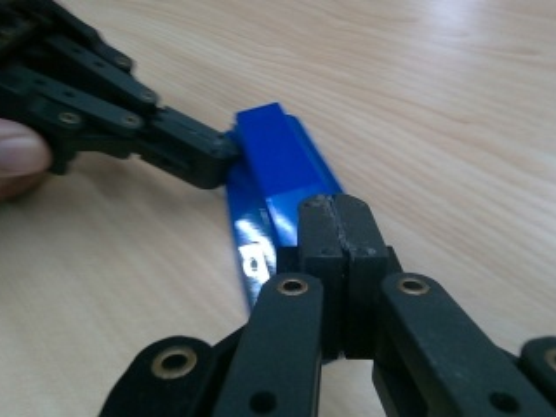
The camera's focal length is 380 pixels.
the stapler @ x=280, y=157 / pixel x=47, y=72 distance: 10.7 cm
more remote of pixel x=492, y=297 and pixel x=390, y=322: pixel x=492, y=297
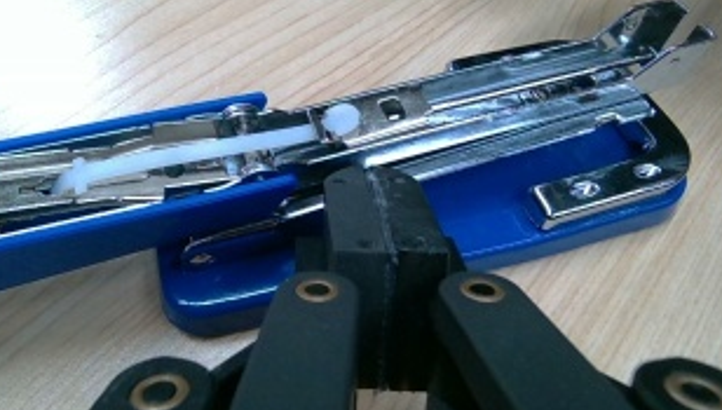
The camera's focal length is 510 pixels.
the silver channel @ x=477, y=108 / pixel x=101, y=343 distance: 9.6 cm
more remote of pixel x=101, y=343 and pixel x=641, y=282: pixel x=641, y=282
